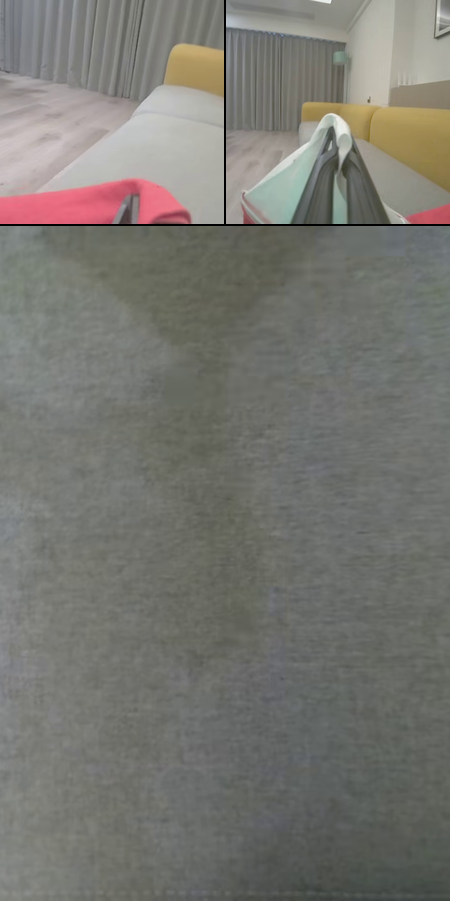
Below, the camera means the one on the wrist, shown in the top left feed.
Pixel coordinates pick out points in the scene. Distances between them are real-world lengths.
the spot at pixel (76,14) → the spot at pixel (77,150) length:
2.21m
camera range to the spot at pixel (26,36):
3.77m
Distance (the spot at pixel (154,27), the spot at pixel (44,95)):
1.33m
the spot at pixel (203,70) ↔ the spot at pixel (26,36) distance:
2.18m
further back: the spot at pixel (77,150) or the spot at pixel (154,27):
the spot at pixel (154,27)
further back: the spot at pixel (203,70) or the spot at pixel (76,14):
the spot at pixel (76,14)
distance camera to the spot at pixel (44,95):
2.97m
